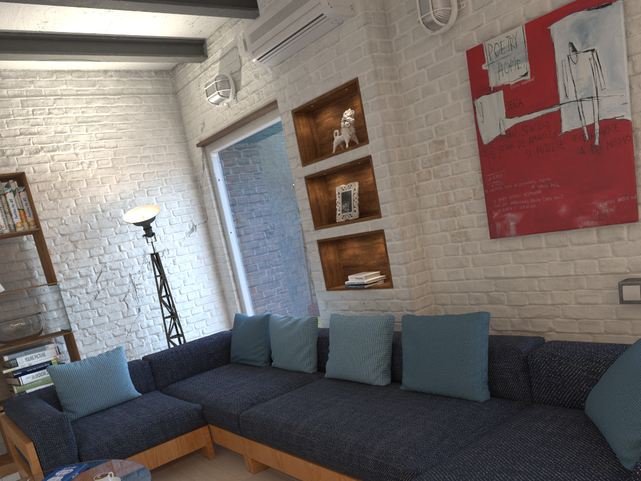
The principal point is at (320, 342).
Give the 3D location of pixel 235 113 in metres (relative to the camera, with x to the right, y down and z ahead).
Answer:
(-0.71, -1.90, 4.53)

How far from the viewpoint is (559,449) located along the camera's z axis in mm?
1960

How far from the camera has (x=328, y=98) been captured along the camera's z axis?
3.47 meters

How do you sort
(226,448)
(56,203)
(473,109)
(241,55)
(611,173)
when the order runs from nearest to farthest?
(611,173)
(473,109)
(226,448)
(241,55)
(56,203)

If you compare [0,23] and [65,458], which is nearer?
[65,458]

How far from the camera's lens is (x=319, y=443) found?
2.60m

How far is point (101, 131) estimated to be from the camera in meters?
4.82

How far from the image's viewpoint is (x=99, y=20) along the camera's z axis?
3.83 meters

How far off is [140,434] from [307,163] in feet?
6.86

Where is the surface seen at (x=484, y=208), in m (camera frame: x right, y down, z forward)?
(0.89, -0.72, 2.96)

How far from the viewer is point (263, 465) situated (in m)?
3.32

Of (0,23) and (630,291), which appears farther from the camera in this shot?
(0,23)

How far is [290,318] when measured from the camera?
154 inches

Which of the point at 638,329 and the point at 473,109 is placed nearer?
the point at 638,329

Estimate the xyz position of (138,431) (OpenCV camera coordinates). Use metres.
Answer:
(-1.11, 0.55, 3.34)

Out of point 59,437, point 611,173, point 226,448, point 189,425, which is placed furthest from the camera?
point 226,448

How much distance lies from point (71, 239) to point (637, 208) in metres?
4.25

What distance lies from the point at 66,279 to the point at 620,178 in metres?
4.20

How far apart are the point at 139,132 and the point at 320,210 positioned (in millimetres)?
2251

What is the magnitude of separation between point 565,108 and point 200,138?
354 centimetres

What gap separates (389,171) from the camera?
318 cm

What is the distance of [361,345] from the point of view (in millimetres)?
3141

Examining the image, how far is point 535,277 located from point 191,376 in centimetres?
270
